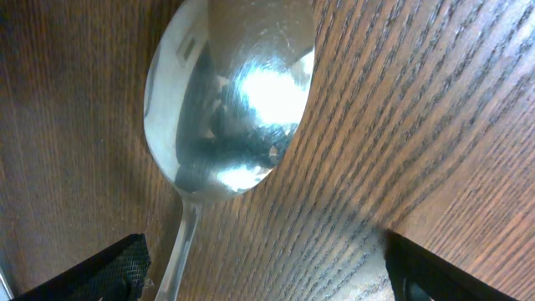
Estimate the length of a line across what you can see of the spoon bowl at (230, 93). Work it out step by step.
True size: about 4.2 cm
Edges: (144, 102), (306, 102)
Size in pixels = 306 - 144 = 162 px
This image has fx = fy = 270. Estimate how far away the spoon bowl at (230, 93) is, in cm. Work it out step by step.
Distance = focal length * true size / size in pixels = 270 * 4.2 / 162 = 7.0 cm
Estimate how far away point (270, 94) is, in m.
0.069
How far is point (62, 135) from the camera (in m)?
0.095
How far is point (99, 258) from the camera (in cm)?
7.3
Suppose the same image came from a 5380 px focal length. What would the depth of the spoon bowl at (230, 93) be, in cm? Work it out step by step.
Distance = focal length * true size / size in pixels = 5380 * 4.2 / 162 = 139.5 cm
